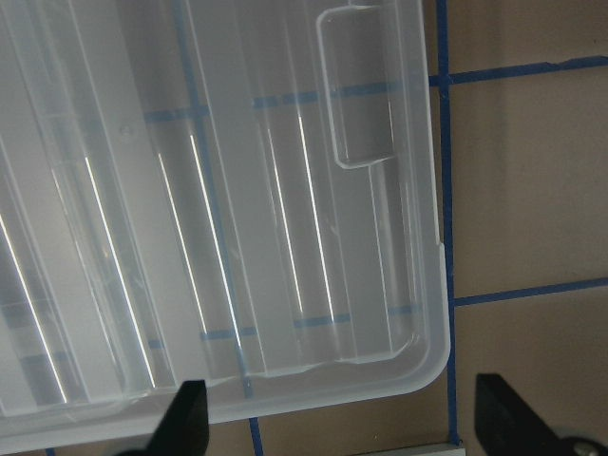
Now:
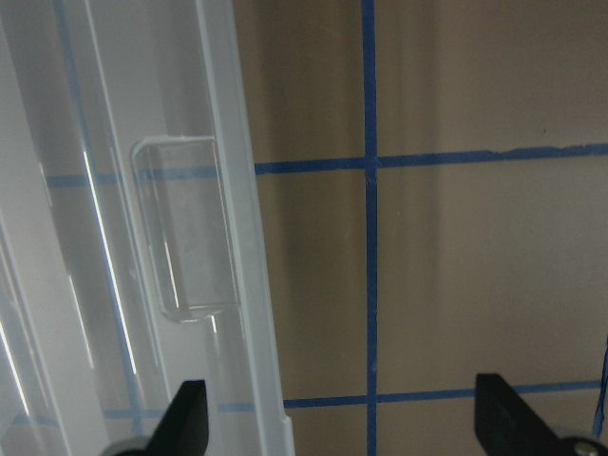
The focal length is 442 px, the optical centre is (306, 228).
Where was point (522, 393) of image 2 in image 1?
[583, 289]
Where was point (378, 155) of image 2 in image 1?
[450, 72]
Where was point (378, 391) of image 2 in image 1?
[455, 295]
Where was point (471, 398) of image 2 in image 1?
[538, 296]
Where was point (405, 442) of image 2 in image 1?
[480, 342]
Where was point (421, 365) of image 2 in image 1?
[492, 267]
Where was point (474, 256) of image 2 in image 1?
[537, 161]
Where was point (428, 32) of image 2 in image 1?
out of view
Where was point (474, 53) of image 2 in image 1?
out of view
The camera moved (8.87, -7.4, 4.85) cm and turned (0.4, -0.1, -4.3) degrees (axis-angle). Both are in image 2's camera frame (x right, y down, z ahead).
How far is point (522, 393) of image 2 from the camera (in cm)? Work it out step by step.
Same point in image 1: (583, 289)
Lens distortion: small
Corrected for the turn = (583, 289) rotated by (-0.4, 0.1, 4.3) degrees = (579, 313)
Parallax in y = 313 - 393 = -80 px
Pixels from centre = 313 - 228 = 85 px
Depth = (focal length * move down - pixels from centre * move ahead) / parallax = (442 * (-7.4) - 85 * 4.85) / (-80) = (-3270.8 - 412.25) / (-80) = -3683.05 / (-80) = 46.0 cm
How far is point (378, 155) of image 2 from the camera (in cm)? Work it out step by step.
Same point in image 1: (450, 72)
Lens distortion: small
Corrected for the turn = (450, 72) rotated by (-0.4, 0.1, 4.3) degrees = (462, 87)
Parallax in x = 462 - 378 = 84 px
Pixels from centre = 462 - 306 = 156 px
Depth = (focal length * move right - pixels from centre * move ahead) / parallax = (442 * 8.87 - 156 * 4.85) / 84 = (3920.54 - 756.6) / 84 = 3163.94 / 84 = 37.7 cm
